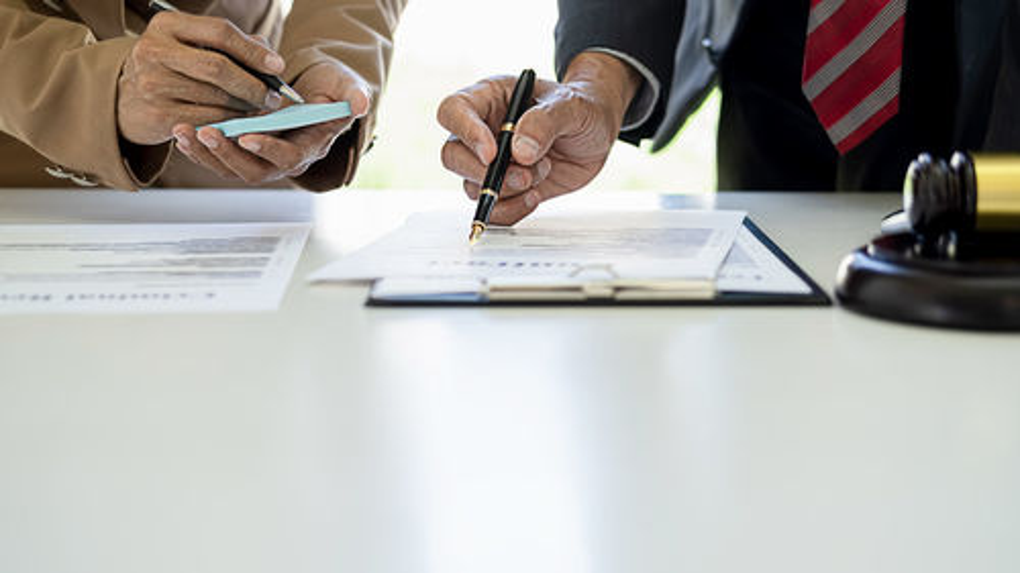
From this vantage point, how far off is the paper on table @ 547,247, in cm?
95.9 cm

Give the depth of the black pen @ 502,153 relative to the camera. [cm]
101.0 cm

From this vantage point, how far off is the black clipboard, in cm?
85.9 cm

